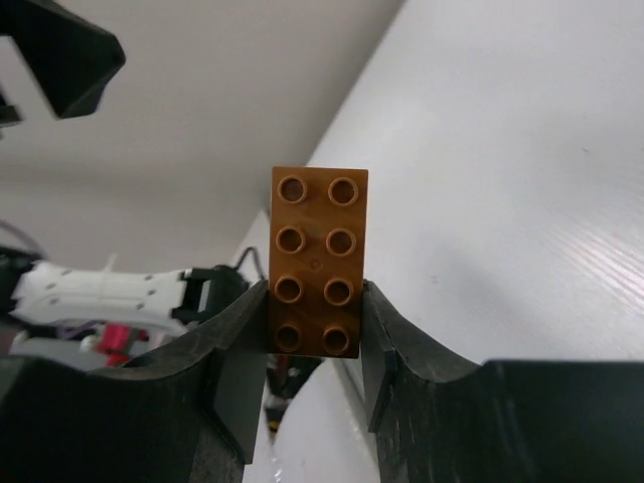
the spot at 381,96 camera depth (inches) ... 22.7
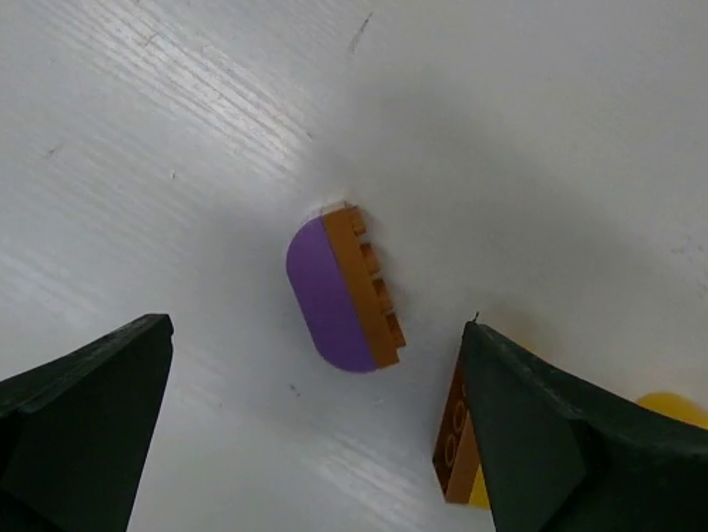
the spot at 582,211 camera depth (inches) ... 9.3
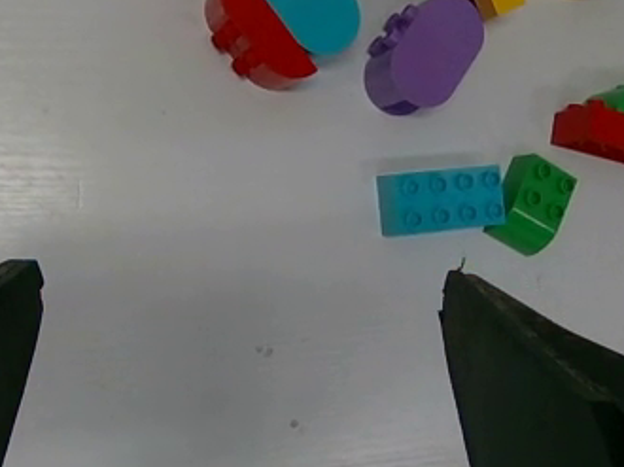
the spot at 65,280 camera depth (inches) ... 13.1
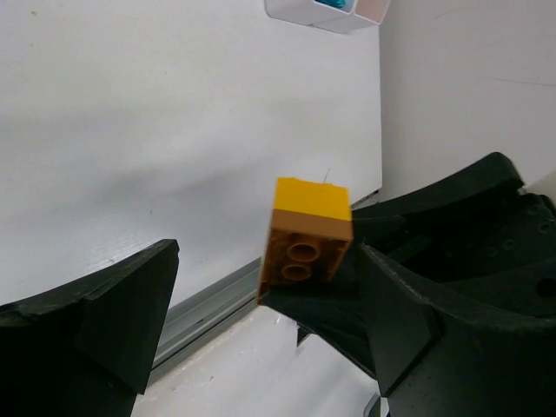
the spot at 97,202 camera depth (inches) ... 11.7
